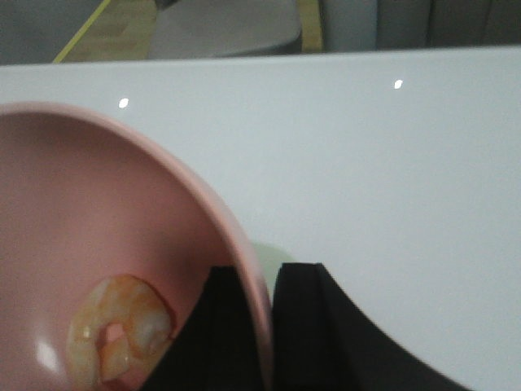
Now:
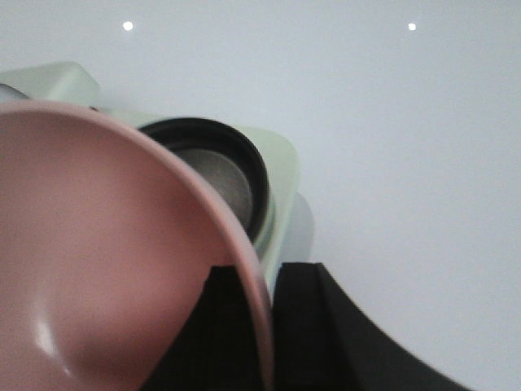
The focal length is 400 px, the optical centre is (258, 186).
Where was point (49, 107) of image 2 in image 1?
moved
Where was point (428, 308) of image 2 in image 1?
out of view
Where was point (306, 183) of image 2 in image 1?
hidden
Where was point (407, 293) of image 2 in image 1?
out of view
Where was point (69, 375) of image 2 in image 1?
out of view
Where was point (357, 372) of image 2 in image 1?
on the gripper
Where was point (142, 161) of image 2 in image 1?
moved
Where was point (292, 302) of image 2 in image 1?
on the gripper
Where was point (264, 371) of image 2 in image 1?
on the gripper
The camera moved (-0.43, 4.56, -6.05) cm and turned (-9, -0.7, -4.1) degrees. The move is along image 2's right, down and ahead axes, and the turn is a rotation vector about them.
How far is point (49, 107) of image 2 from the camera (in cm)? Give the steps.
Match in image 1: it moved, so can't triangulate
Estimated depth ~ 11.6 cm
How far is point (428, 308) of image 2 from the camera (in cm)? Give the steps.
Match in image 1: out of view, so can't triangulate
Estimated depth ~ 33.1 cm
